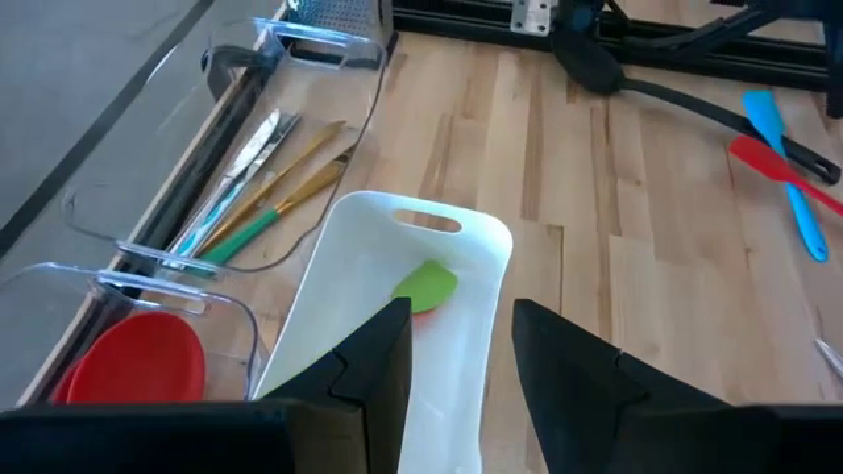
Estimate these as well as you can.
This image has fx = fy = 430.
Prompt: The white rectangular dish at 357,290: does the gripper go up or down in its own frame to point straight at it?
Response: down

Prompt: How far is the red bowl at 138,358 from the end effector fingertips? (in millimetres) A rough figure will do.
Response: 255 mm

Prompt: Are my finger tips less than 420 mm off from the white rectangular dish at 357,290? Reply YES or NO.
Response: YES

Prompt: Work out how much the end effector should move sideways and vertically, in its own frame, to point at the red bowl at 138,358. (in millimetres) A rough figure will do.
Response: 193 mm left and 107 mm down

